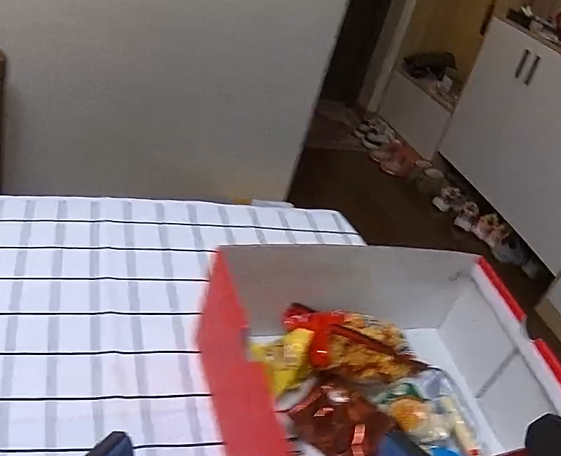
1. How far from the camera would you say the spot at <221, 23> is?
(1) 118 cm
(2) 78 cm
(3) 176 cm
1
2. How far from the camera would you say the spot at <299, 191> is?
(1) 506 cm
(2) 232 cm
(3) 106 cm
2
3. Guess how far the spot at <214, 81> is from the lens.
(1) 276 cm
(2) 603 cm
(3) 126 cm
3
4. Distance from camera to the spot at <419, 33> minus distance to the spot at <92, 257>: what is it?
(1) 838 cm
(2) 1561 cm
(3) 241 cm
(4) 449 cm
3
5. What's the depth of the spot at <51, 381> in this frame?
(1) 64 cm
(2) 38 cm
2
